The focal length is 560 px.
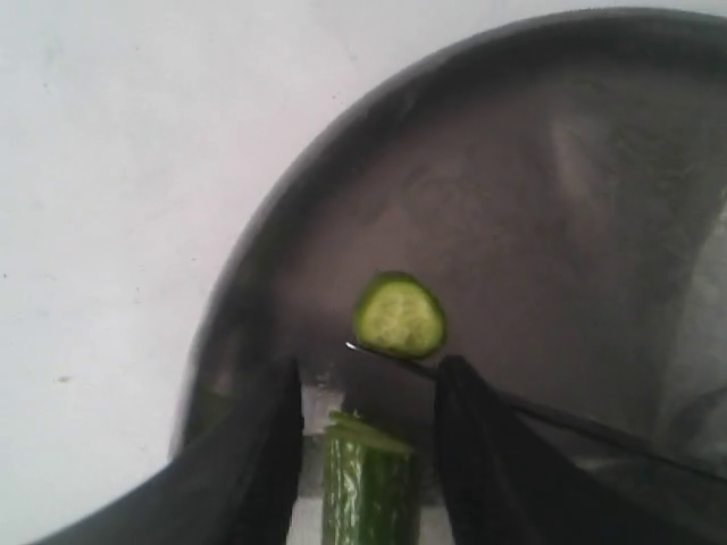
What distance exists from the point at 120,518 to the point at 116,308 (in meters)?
0.112

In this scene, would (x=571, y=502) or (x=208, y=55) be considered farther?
(x=208, y=55)

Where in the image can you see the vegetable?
(365, 488)

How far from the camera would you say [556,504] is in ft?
0.225

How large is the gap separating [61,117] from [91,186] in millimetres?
26

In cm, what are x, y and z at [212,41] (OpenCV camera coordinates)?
(-5.0, -6.9, 18.9)

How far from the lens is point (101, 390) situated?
0.534 ft

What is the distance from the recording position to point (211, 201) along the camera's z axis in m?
0.174

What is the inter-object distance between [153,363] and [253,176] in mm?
63

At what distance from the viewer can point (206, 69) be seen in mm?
186

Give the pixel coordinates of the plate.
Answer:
(546, 204)

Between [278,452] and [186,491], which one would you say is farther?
[278,452]

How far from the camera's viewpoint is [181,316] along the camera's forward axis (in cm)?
16.5

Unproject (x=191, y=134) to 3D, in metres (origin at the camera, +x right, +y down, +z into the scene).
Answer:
(-0.055, -0.036, 0.180)

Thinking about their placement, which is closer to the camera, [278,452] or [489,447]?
[489,447]

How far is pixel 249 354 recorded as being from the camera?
16.5cm

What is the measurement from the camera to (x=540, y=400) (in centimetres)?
16.9

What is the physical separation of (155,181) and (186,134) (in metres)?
0.018

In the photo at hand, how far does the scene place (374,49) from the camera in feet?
0.616
